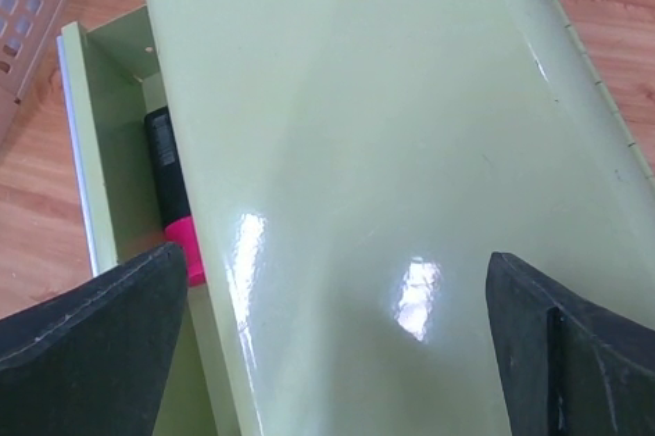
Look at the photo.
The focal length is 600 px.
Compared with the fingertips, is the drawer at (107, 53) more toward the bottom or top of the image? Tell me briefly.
The drawer at (107, 53) is nearer the top of the image than the fingertips.
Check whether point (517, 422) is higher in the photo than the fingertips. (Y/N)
N.
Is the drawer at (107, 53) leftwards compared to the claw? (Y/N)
Y
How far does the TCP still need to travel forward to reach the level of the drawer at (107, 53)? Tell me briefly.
Roughly 187 millimetres ahead of the tips.
